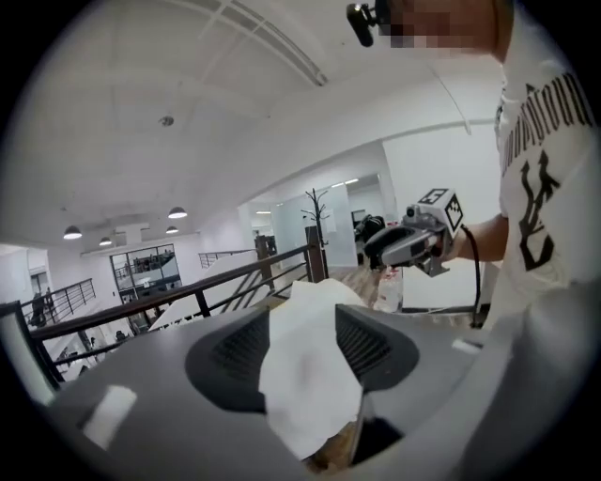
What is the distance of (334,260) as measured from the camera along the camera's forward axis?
414.2cm

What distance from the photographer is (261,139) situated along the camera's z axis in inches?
91.34

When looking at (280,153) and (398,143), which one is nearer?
(398,143)

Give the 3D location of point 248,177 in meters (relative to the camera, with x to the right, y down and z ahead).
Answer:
(-1.171, -1.315, 2.743)

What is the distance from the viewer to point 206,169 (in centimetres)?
345.4

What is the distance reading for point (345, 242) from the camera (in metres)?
3.857

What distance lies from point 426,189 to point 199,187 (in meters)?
5.893

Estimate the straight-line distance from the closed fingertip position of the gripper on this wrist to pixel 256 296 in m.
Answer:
3.212

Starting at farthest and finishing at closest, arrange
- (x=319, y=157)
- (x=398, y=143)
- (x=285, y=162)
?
(x=285, y=162), (x=319, y=157), (x=398, y=143)

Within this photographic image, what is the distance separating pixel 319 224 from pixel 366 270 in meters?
2.383

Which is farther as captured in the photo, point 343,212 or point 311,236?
point 343,212

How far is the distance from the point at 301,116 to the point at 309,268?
7.707 feet

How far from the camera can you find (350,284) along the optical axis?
292.6 cm

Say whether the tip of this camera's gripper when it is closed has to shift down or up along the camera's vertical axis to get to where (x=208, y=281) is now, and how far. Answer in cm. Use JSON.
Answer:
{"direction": "down", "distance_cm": 27.4}

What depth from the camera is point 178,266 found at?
544.9cm

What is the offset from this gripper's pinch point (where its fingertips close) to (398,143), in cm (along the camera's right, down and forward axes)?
(105.6, -112.6, 111.3)

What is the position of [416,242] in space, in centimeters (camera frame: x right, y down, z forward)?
(18.2, 0.6, 19.3)

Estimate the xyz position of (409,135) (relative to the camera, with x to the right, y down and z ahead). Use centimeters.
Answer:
(117.7, -114.4, 112.9)

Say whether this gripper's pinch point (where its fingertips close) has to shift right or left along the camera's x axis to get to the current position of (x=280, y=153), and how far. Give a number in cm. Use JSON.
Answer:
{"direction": "left", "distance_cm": 40.0}

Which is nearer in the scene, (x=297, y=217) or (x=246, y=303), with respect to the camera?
(x=246, y=303)

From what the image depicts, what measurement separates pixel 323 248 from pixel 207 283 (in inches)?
52.30

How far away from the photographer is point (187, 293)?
2.624ft

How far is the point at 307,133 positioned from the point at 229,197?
2.531 metres

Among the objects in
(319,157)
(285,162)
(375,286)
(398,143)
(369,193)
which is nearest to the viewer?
(398,143)

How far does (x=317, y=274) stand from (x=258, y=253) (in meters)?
1.577

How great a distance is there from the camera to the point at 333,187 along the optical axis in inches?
145.72

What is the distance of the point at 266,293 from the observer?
3.068 meters
